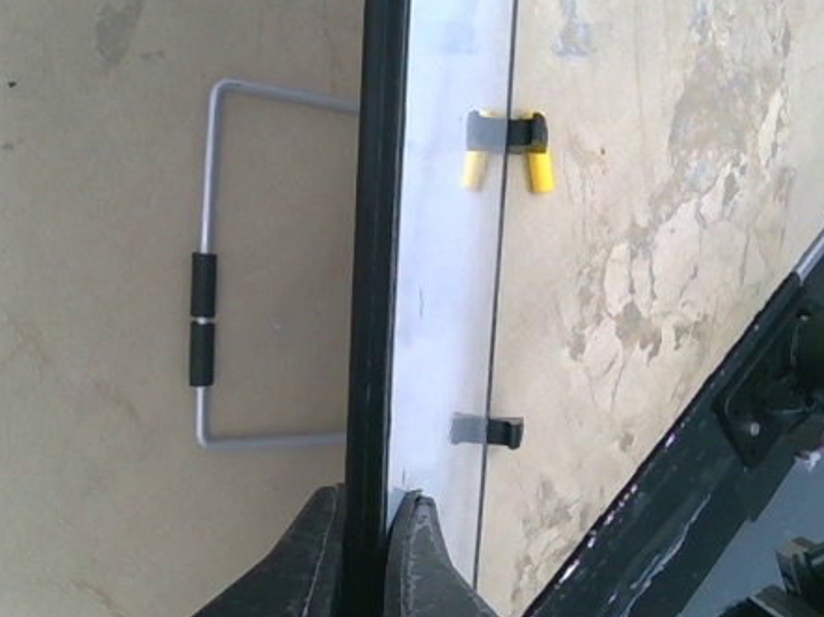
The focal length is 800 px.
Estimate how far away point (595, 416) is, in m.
0.487
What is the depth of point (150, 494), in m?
0.332
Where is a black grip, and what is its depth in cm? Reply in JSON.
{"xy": [200, 356], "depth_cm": 33.6}
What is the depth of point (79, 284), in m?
0.304
